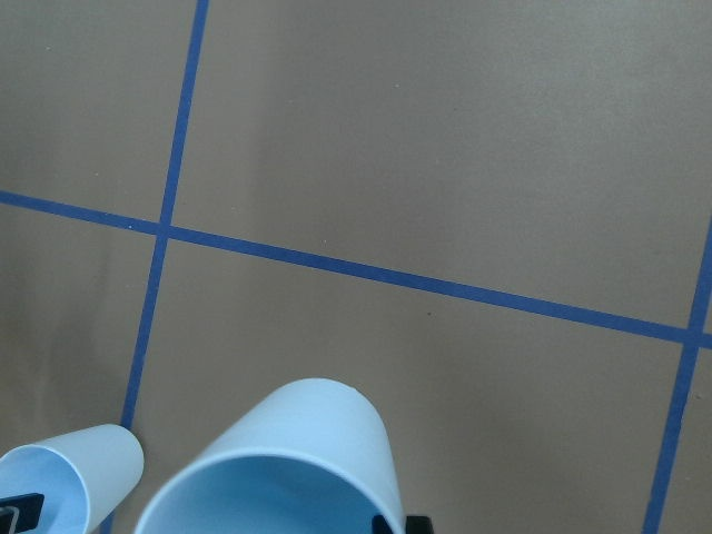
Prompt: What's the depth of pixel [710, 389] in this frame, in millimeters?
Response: About 343 mm.

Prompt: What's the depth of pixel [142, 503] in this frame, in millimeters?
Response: About 410 mm.

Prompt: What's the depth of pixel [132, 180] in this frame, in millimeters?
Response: About 411 mm.

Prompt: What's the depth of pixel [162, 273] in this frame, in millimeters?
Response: About 407 mm.

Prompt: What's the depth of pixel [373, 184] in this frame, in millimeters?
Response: About 380 mm.

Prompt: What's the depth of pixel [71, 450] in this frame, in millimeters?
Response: About 339 mm.

